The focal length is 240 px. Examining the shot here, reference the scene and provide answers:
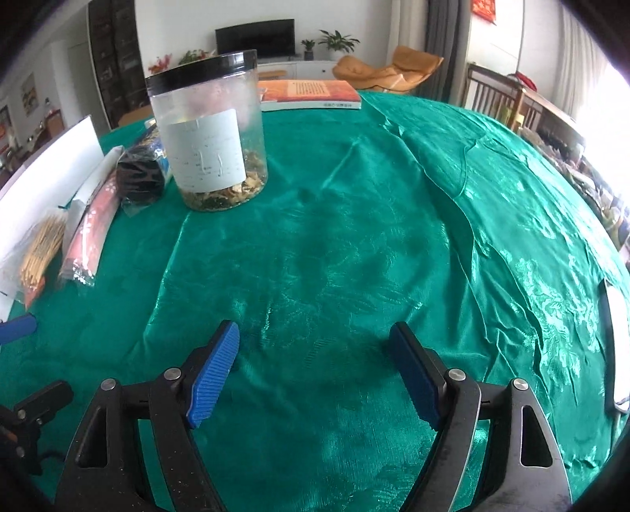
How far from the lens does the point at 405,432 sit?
0.09 m

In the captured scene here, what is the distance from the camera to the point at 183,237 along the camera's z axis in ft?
0.53

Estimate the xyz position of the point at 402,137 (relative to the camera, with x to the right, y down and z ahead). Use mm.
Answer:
(117, -159, 268)

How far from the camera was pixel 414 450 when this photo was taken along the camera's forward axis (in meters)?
0.08

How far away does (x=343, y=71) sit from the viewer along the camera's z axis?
1515 millimetres

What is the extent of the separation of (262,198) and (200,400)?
156 mm

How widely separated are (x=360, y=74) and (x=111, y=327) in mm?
2146

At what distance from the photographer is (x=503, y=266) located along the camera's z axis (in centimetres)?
14.0

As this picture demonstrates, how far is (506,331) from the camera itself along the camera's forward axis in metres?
0.11

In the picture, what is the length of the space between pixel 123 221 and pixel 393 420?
0.26 m

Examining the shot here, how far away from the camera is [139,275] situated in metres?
0.14

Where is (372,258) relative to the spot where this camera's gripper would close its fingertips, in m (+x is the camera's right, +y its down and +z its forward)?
(0.037, -0.038, 0.019)

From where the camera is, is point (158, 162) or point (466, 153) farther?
point (466, 153)

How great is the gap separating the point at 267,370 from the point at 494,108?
2.47 metres

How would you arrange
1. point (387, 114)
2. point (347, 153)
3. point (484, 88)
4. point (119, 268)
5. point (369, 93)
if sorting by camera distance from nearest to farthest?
point (119, 268)
point (347, 153)
point (387, 114)
point (369, 93)
point (484, 88)

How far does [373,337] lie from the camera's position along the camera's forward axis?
11.7 cm

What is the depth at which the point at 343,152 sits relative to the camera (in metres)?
0.24

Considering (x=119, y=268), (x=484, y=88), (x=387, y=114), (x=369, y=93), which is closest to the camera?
(x=119, y=268)

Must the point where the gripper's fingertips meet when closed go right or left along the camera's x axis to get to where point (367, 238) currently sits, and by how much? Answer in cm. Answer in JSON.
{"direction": "right", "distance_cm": 3.6}

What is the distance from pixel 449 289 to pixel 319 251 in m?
0.09

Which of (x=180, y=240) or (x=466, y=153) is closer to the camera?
(x=180, y=240)

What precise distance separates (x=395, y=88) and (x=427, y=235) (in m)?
1.85

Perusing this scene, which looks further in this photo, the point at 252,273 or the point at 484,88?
the point at 484,88

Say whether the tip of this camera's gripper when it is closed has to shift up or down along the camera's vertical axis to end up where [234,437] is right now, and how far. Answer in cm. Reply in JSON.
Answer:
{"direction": "down", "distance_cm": 4.4}

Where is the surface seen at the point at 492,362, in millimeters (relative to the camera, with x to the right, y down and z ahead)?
(100, 56, 98)

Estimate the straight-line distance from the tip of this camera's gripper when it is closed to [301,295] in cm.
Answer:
1.9

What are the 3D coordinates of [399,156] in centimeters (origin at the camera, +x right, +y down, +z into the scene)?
(9.4, -11.1, 23.1)
